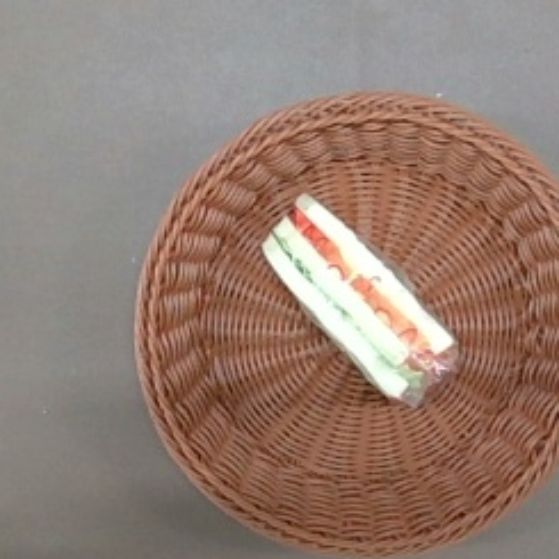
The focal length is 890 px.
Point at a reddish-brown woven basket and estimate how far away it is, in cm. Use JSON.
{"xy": [265, 411], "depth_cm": 60.4}
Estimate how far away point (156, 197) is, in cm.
58.8
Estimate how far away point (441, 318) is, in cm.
58.2
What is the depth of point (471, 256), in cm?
58.0
